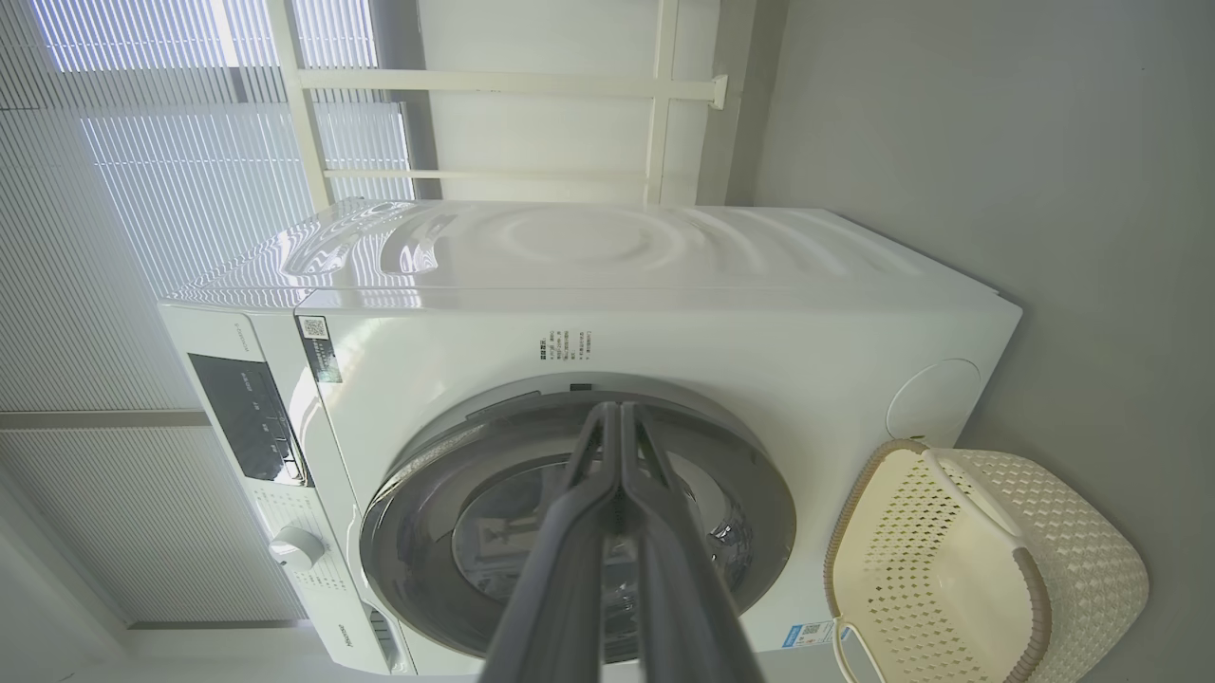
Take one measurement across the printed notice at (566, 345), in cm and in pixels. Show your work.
True size ≈ 4.6 cm
Endpoints: (539, 345), (592, 345)
Size in pixels = 592 − 539 = 53 px
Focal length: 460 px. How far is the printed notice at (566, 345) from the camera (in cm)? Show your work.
Depth = focal length × true size ÷ size in pixels = 460 × 4.6 ÷ 53 = 39.9 cm
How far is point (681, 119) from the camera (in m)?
1.052
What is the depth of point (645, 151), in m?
1.077
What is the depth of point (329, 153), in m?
1.022
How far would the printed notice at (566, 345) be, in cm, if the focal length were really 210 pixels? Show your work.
Depth = focal length × true size ÷ size in pixels = 210 × 4.6 ÷ 53 = 18.2 cm
